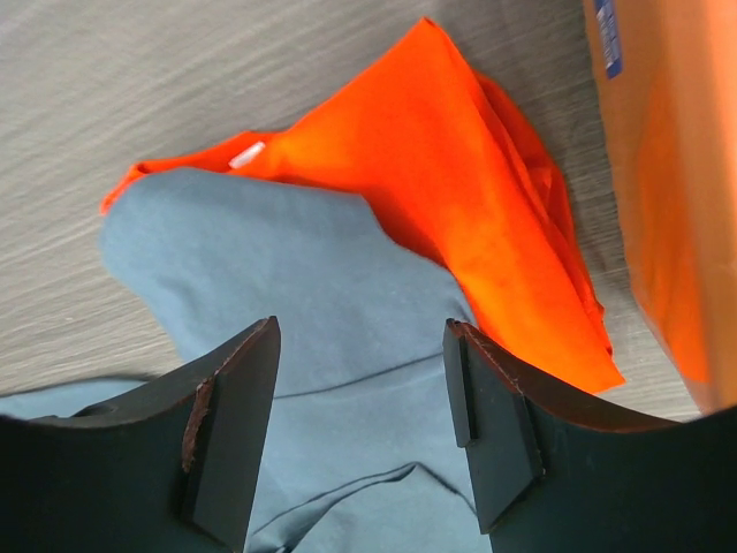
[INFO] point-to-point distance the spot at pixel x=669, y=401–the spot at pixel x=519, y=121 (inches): 6.9
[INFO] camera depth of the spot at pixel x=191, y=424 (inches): 3.0
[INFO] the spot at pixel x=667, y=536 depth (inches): 1.8
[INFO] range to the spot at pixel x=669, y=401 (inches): 9.8
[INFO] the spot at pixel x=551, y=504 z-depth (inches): 2.6
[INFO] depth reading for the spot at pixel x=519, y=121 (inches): 8.4
